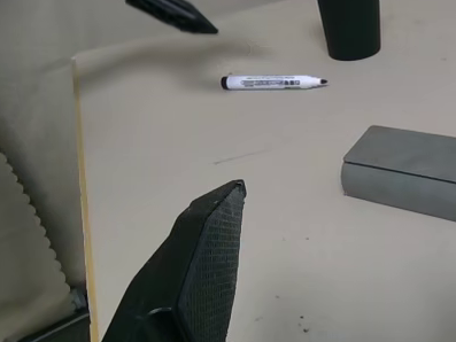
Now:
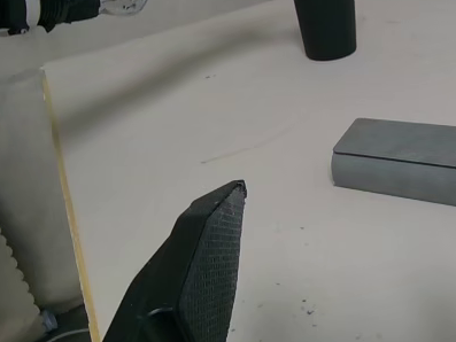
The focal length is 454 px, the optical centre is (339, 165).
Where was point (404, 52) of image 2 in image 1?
[429, 54]
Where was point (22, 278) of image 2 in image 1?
[54, 257]
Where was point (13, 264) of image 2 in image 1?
[46, 244]
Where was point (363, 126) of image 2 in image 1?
[376, 135]
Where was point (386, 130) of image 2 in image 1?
[400, 140]
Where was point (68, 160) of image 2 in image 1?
[88, 154]
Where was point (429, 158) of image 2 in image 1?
[441, 174]
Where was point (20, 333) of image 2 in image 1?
[50, 310]
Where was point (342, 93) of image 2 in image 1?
[362, 96]
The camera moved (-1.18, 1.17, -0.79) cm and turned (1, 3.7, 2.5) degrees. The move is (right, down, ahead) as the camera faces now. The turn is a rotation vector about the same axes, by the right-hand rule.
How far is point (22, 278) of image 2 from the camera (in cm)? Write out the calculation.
In image 1: (54, 257)
Lens distortion: small
With the camera's turn undone = (54, 257) rotated by (-1, -3.7, -2.5) degrees = (15, 283)
Disparity in x = 15 - 22 = -7 px, too small to triangulate
Depth by eye ≈ 111.6 cm
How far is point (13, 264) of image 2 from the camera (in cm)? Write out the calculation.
In image 1: (46, 244)
Lens distortion: small
With the camera's turn undone = (46, 244) rotated by (-1, -3.7, -2.5) degrees = (6, 270)
Disparity in x = 6 - 13 = -7 px, too small to triangulate
Depth by eye ≈ 109.3 cm
